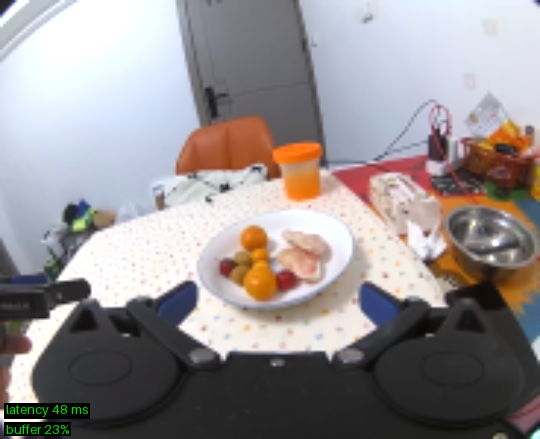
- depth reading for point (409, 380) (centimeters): 4.3
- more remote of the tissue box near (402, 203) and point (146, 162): point (146, 162)
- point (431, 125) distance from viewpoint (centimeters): 46.7
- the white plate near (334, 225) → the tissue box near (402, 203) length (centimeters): 10.6
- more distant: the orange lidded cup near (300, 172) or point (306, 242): orange lidded cup near (300, 172)
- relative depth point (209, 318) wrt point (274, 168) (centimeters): -66.1
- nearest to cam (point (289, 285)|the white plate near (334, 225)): point (289, 285)
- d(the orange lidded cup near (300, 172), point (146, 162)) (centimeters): 156.3
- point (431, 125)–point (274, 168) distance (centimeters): 59.8
